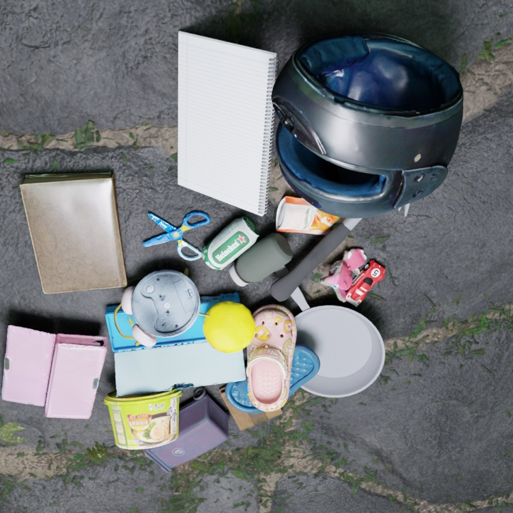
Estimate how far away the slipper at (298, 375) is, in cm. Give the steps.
Edge pixels: (233, 405), (318, 357)
Physical size parallel to the image plane ≈ 18.8 cm
Size in the image = √((318 − 233)² + (405 − 357)²) = 98 px
Focal length ≈ 650 px
Depth = focal length × physical size ÷ size in the image = 650 × 18.8 ÷ 98 = 124.7 cm
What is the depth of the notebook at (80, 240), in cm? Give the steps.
Edge pixels: (65, 173), (80, 291)
Physical size parallel to the image plane ≈ 20.1 cm
Size in the image = √((80 − 65)² + (291 − 173)²) = 119 px
Depth = focal length × physical size ÷ size in the image = 650 × 20.1 ÷ 119 = 109.8 cm
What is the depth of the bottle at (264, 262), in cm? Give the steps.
Edge pixels: (231, 278), (289, 244)
Physical size parallel to the image plane ≈ 11.7 cm
Size in the image = √((289 − 231)² + (278 − 244)²) = 67 px
Depth = focal length × physical size ÷ size in the image = 650 × 11.7 ÷ 67 = 113.5 cm
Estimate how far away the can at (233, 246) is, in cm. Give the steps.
Edge pixels: (206, 265), (253, 223)
Physical size parallel to the image plane ≈ 10.9 cm
Size in the image = √((253 − 206)² + (265 − 223)²) = 63 px
Depth = focal length × physical size ÷ size in the image = 650 × 10.9 ÷ 63 = 112.5 cm
